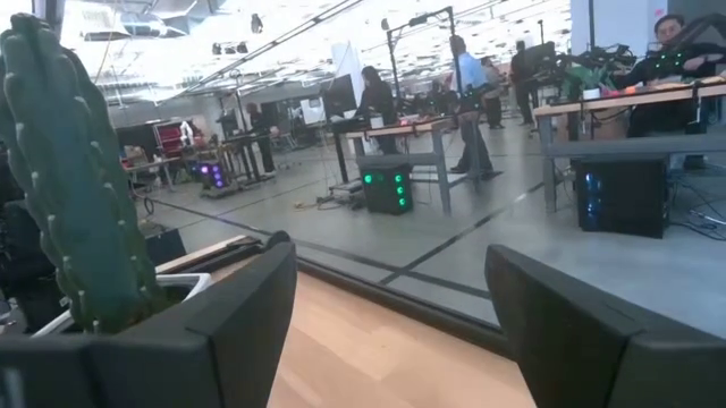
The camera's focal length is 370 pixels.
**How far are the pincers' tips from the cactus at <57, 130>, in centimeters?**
It measures 25.8 centimeters.

